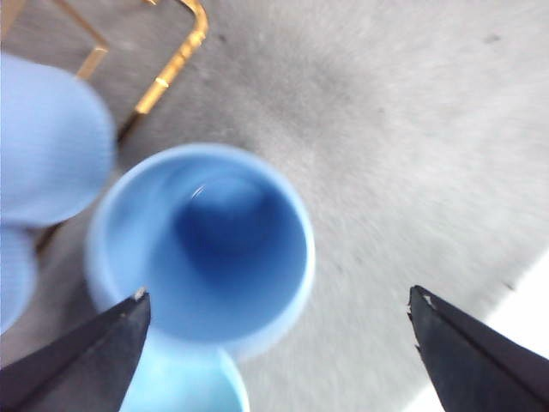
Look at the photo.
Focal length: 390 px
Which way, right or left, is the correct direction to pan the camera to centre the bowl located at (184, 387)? left
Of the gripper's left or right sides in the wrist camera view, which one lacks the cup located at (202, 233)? right
